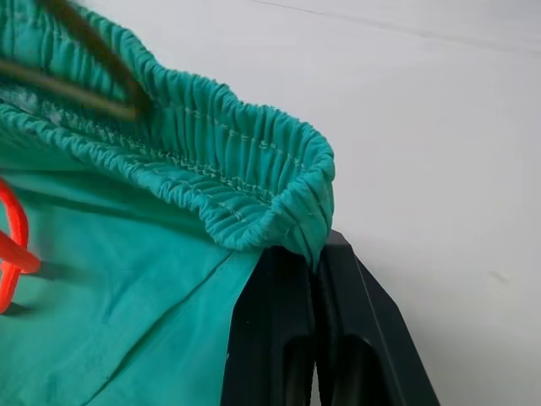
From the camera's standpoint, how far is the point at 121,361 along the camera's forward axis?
0.110 m

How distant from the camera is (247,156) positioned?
0.084 m

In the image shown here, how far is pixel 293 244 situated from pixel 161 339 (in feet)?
0.222

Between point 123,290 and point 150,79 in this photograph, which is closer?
point 150,79

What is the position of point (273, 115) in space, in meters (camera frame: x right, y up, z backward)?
(0.001, 0.020, -0.076)

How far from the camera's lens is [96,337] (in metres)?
0.116

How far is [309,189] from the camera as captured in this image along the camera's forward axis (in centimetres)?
6.4

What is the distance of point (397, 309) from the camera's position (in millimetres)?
63

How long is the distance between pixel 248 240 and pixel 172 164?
3.9 cm

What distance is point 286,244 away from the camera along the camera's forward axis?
2.76 inches

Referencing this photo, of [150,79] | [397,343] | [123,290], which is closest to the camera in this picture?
[397,343]

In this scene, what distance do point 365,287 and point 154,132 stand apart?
0.070 meters

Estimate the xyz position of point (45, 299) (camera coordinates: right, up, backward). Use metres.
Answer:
(-0.084, -0.036, -0.126)

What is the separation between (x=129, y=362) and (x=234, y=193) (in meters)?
0.070

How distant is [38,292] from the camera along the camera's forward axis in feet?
0.416

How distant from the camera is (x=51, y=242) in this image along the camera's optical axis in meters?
0.132

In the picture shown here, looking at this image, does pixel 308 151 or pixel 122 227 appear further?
pixel 122 227

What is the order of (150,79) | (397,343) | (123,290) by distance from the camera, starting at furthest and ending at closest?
1. (123,290)
2. (150,79)
3. (397,343)

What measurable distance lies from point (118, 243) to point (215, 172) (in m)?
0.058

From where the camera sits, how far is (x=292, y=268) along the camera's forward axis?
0.067 meters

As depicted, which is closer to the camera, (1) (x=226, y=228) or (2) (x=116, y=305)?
(1) (x=226, y=228)

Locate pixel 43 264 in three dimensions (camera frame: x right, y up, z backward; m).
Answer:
(-0.088, -0.024, -0.130)
